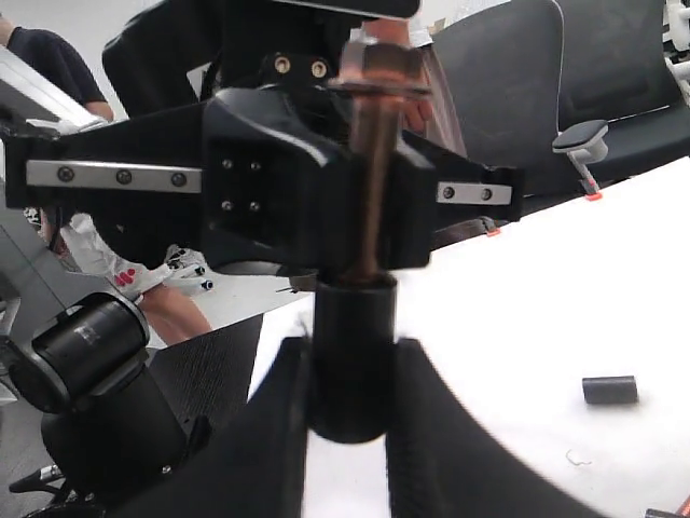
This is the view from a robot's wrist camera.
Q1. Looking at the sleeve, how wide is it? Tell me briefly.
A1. It measures about 1.6 cm.

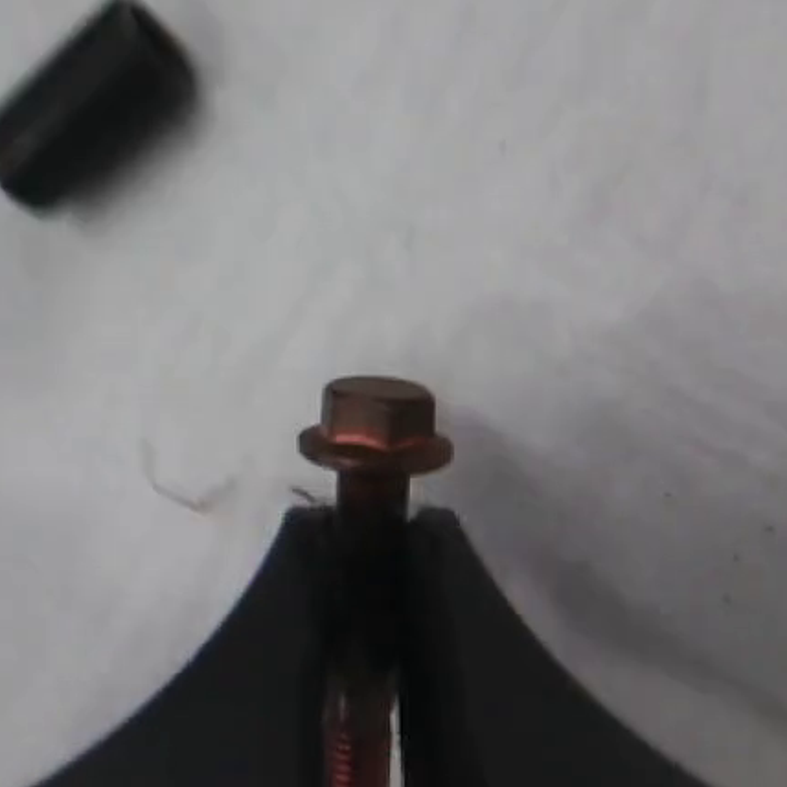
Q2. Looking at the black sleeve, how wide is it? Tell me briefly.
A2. It measures about 2.3 cm.

